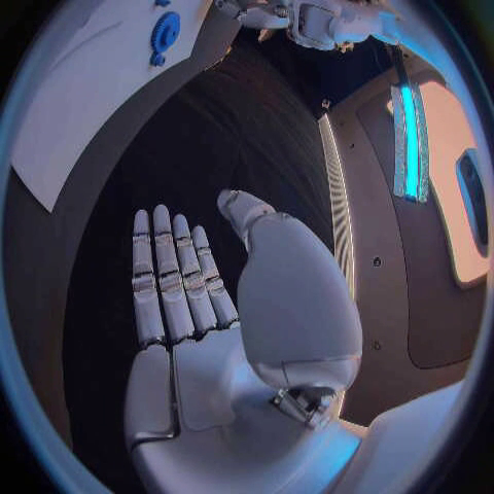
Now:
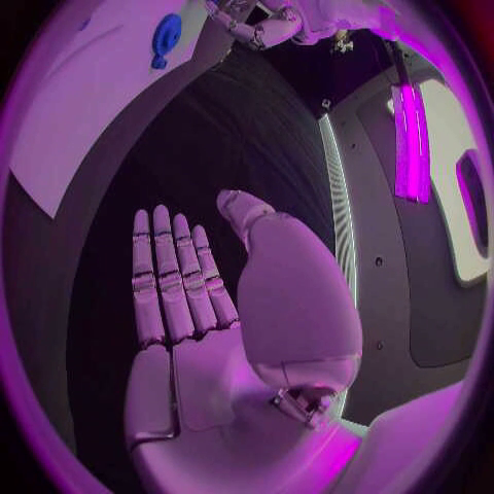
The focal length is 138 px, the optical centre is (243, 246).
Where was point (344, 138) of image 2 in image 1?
[343, 139]
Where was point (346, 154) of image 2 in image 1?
[345, 155]
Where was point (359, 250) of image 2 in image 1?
[358, 251]
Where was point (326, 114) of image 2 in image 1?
[326, 115]
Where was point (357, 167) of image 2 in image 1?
[356, 168]
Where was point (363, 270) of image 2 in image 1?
[362, 270]
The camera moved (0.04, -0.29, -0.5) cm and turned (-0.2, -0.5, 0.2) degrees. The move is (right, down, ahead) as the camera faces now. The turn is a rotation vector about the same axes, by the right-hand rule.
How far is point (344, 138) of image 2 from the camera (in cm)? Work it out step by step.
Same point in image 1: (343, 139)
Lens distortion: too large to triangulate
Estimated depth ≈ 153.9 cm
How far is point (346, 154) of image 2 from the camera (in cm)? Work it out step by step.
Same point in image 1: (345, 155)
Lens distortion: too large to triangulate
Estimated depth ≈ 151.5 cm
